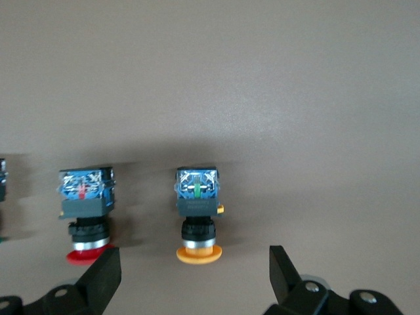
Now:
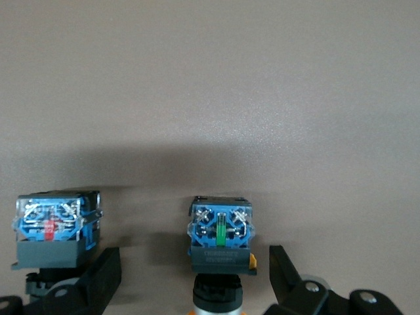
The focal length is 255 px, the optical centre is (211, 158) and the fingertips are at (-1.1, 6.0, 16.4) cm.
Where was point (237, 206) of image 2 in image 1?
[207, 170]
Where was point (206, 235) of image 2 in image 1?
[187, 190]
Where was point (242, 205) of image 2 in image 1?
[211, 169]
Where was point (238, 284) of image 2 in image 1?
[210, 222]
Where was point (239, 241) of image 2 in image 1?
[209, 193]
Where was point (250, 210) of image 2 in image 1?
[216, 172]
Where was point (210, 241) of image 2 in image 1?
[190, 195]
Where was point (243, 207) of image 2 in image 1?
[211, 170]
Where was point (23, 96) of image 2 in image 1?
[52, 101]
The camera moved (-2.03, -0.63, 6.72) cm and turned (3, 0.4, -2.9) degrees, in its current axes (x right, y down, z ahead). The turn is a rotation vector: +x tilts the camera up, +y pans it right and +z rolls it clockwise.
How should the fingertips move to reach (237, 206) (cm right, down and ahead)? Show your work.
Match in image 1: (207, 170)
Lens distortion: small
Corrected for the turn = (207, 170) rotated by (-3, -0.4, 2.9) degrees = (204, 183)
Parallax in x = 204 - 237 = -33 px
Pixels from centre = 204 - 211 = -7 px
Depth = (focal length * move right - pixels from centre * move ahead) / parallax = (255 * (-2.03) - (-7) * 6.72) / (-33) = (-517.65 - (-47.04)) / (-33) = -470.61 / (-33) = 14.3 cm
Right of the camera = (x - centre x) * depth / focal length = (237 - 211) * 14.3 / 255 = 1.5 cm
Down from the camera = (y - centre y) * depth / focal length = (206 - 158) * 14.3 / 255 = 2.7 cm
From the fingertips = (right, down, depth) - fingertips = (1.5, 2.7, 14.3) - (-1.1, 6.0, 16.4) = (2.6, -3.3, -2.1) cm
Between the fingers? no
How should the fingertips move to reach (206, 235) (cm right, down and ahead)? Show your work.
Match in image 1: (187, 190)
Lens distortion: small
Corrected for the turn = (187, 190) rotated by (-3, -0.4, 2.9) degrees = (183, 202)
Parallax in y = 202 - 235 = -33 px
Pixels from centre = 202 - 158 = 44 px
Depth = (focal length * move down - pixels from centre * move ahead) / parallax = (255 * (-0.63) - 44 * 6.72) / (-33) = (-160.65 - 295.68) / (-33) = -456.33 / (-33) = 13.8 cm
Right of the camera = (x - centre x) * depth / focal length = (206 - 211) * 13.8 / 255 = -0.3 cm
Down from the camera = (y - centre y) * depth / focal length = (235 - 158) * 13.8 / 255 = 4.2 cm
From the fingertips = (right, down, depth) - fingertips = (-0.3, 4.2, 13.8) - (-1.1, 6.0, 16.4) = (0.8, -1.8, -2.6) cm
Between the fingers? no
